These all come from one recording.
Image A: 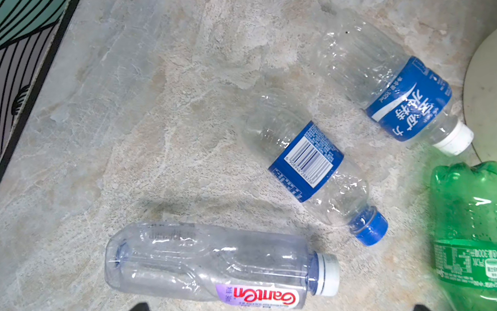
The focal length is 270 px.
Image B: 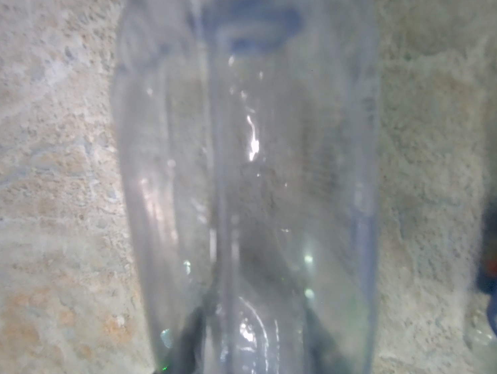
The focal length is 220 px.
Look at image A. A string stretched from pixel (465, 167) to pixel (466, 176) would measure 0.8 cm.
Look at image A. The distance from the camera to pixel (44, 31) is 34.0 cm.
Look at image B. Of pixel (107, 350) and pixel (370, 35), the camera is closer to pixel (370, 35).
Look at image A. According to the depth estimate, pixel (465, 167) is 21.4 cm from the camera.
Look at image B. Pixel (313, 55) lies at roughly 7.6 cm from the camera.
